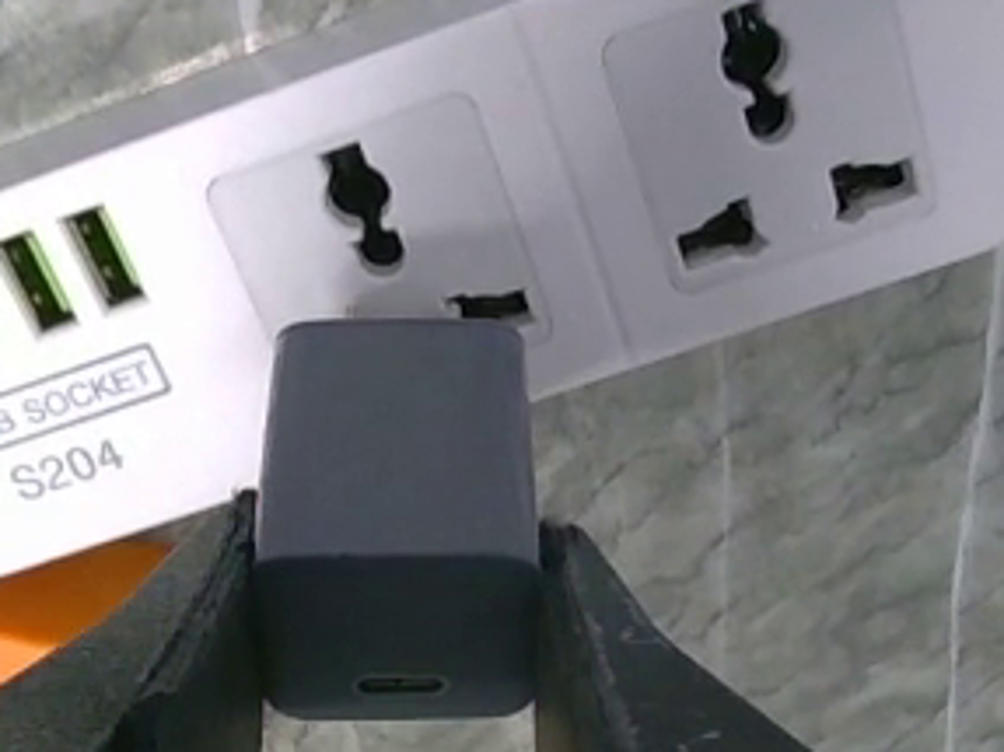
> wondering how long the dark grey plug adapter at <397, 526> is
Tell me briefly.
4.2 cm, roughly.
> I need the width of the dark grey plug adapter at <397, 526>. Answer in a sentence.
My estimate is 2.7 cm.
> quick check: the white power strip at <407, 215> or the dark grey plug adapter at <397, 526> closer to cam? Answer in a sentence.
The dark grey plug adapter is in front.
